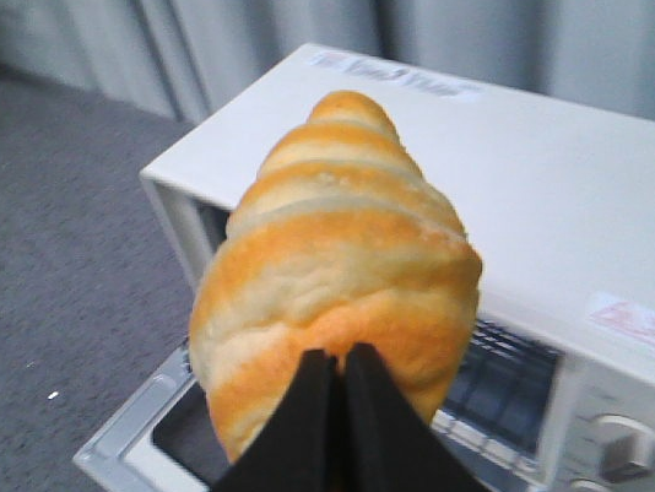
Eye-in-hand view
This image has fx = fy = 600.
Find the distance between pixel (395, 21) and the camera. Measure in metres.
0.564 m

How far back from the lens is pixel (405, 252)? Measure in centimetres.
11.2 cm

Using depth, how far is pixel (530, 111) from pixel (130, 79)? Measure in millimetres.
599 mm

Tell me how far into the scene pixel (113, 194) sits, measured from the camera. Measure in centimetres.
73.0 cm

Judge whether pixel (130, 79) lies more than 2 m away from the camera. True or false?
false

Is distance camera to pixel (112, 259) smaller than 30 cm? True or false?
false

